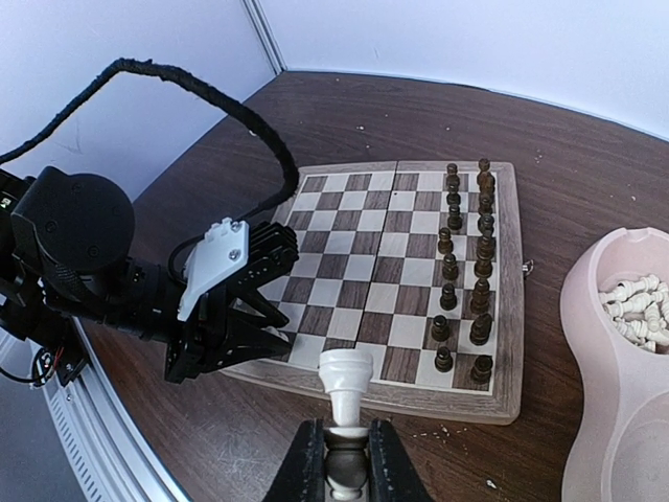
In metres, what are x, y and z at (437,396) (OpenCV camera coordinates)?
(0.077, 0.117, 0.255)

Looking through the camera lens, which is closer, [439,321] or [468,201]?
[439,321]

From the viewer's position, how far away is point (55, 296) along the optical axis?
0.18 m

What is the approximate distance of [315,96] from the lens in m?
0.67

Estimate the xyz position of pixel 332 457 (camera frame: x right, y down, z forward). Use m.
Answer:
(-0.002, 0.054, 0.080)

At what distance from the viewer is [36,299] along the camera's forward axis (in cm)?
38.4

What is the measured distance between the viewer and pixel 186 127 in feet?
2.38

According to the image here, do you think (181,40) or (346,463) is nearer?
(346,463)

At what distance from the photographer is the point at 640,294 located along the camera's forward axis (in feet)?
0.82

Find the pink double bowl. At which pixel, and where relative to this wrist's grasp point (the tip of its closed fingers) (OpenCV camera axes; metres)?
(607, 417), offset (0.193, 0.068, 0.093)

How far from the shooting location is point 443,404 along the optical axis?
0.821 ft

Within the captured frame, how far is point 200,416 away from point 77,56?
658 mm

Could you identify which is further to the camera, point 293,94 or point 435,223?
point 293,94

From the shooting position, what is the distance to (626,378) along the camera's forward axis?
0.19 meters

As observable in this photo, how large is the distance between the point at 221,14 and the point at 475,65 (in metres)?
0.58

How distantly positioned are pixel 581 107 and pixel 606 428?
49.3 cm

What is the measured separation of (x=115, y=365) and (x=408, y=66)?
0.71 meters

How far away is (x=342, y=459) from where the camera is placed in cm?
7.9
